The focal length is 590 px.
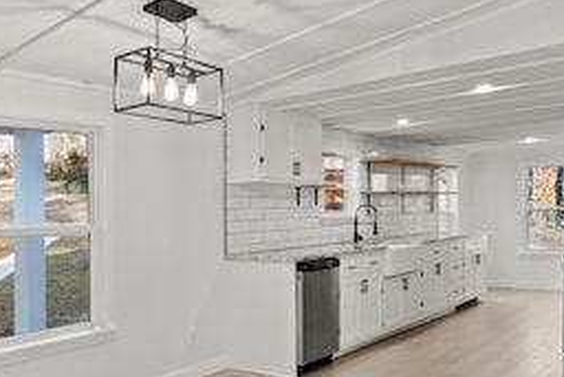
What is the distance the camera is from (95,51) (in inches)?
130

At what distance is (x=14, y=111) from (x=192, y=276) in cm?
203

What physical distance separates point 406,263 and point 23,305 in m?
4.19

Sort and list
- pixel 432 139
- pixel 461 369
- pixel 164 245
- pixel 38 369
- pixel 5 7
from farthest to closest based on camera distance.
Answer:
1. pixel 432 139
2. pixel 461 369
3. pixel 164 245
4. pixel 38 369
5. pixel 5 7

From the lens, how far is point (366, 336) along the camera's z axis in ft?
19.1

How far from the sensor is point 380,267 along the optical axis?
6091 mm

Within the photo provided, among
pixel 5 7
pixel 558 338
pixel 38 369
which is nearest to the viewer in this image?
pixel 5 7

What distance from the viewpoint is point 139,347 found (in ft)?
13.7

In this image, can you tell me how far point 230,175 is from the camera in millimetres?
5109

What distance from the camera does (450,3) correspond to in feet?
12.3

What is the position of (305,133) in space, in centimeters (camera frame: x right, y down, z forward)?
(15, -51, 579)

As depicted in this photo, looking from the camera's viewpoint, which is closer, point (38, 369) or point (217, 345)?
point (38, 369)

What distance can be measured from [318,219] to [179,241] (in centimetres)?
235

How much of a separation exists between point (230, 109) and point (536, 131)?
4.40 metres

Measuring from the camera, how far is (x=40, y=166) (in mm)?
3699

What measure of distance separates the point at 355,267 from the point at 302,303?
0.96 metres

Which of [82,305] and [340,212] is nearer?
[82,305]

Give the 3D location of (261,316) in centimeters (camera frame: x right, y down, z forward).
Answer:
(-21, 107, 494)

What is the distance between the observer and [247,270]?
4998mm

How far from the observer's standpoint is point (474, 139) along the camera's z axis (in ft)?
28.8

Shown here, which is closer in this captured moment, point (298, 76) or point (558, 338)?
point (298, 76)

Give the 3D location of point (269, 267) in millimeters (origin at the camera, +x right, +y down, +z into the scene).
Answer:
(-143, 655, 4886)

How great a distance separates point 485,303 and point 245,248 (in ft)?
15.8
